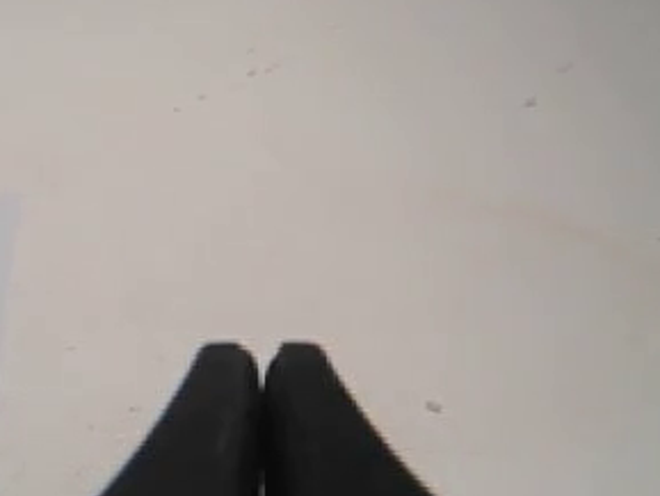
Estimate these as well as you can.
Looking at this photo, what's the depth of pixel (562, 254)? No need to be exact.
Answer:
41 centimetres
Judge whether pixel (425, 202) lies more than 100 centimetres away from the camera. True or false?
Answer:
False
Is pixel (480, 307) more than 20 centimetres from where the picture was taken? True or false?
Answer:
True
Quick one: depth of pixel (355, 284)? No need to be exact.
Answer:
40 centimetres
What's the camera's distance to pixel (261, 337)? No need to be exact.
Answer:
38 centimetres
Estimate how far pixel (355, 284) lies from pixel (656, 339) in the physical scene. No need to be exact.
Answer:
10 centimetres
Quick one: depth of pixel (656, 339)? No need to be exact.
Answer:
38 centimetres
